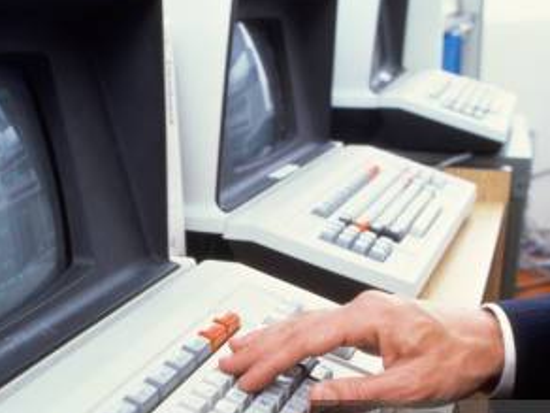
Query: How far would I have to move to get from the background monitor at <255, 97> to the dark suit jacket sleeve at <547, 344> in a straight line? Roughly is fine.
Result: about 0.54 meters
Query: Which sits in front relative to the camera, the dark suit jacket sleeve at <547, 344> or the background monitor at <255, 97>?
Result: the dark suit jacket sleeve
